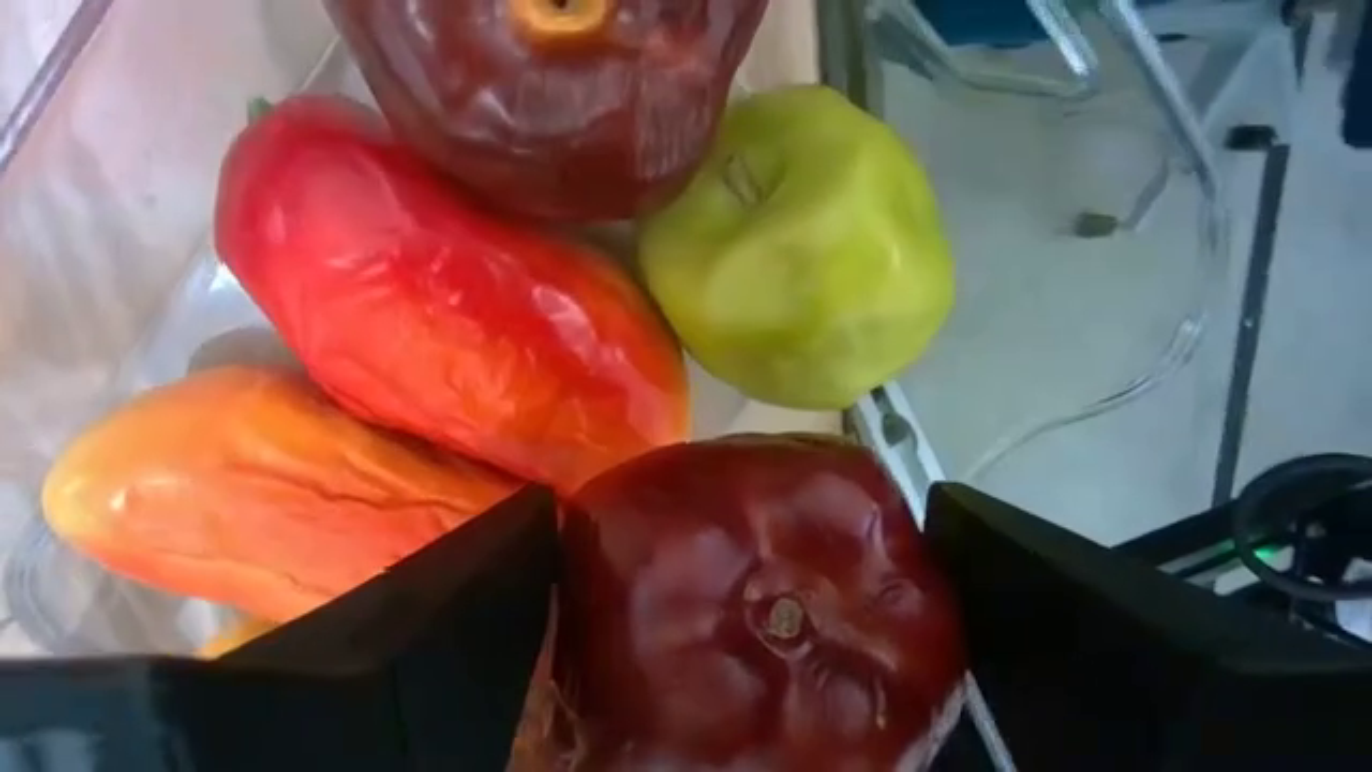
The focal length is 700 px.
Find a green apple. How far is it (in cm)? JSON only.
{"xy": [804, 245], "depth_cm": 13.5}
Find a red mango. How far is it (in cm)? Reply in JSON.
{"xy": [440, 312], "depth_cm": 13.2}
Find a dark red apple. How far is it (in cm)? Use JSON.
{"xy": [764, 612], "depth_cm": 8.3}
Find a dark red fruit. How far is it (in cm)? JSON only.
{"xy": [545, 86], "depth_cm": 10.9}
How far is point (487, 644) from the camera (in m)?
0.076
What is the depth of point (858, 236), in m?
0.134
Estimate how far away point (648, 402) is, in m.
0.154
